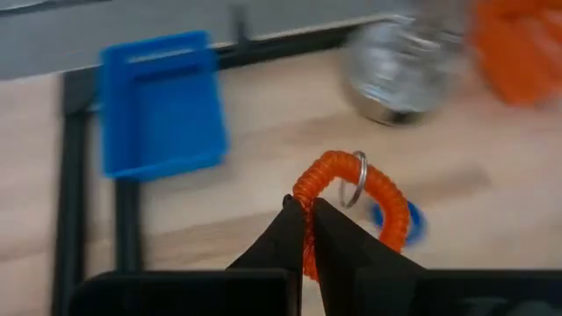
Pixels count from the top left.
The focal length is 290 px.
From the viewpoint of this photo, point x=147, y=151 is 12.5 in away.
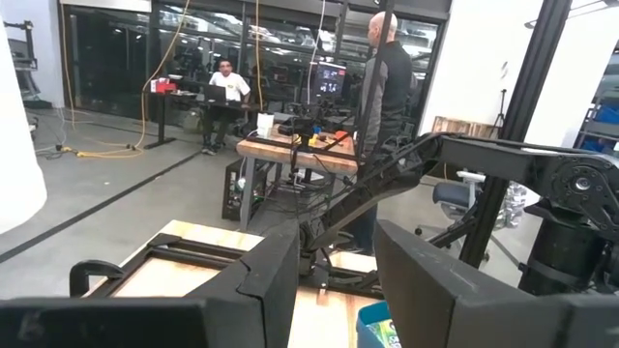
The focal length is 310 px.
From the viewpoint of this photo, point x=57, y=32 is 184.6 in away.
